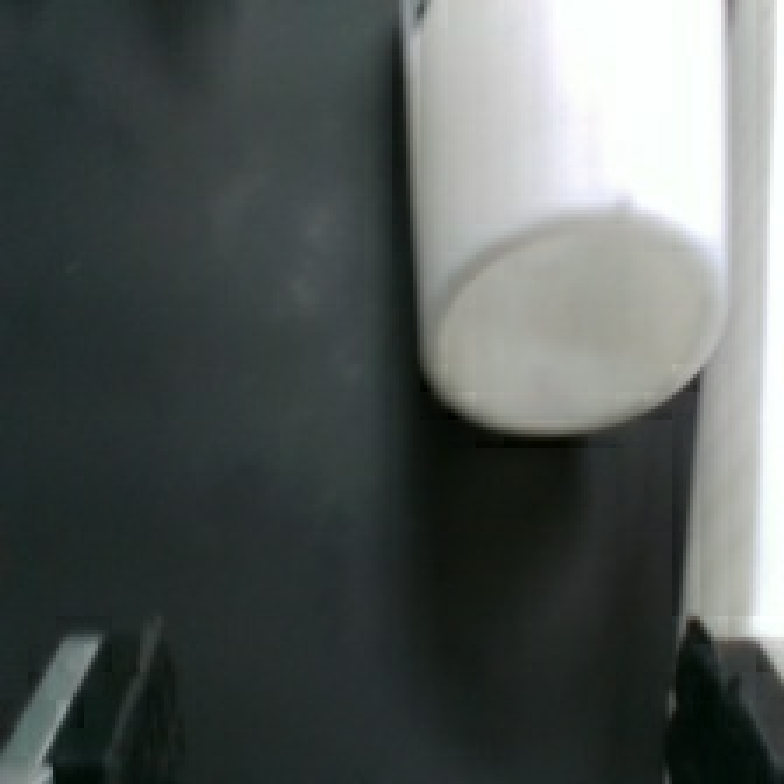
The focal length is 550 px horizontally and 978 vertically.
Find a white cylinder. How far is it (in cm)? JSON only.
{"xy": [561, 211], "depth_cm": 9.2}
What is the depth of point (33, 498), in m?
0.13
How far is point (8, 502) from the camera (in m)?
0.13
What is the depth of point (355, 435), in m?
0.14
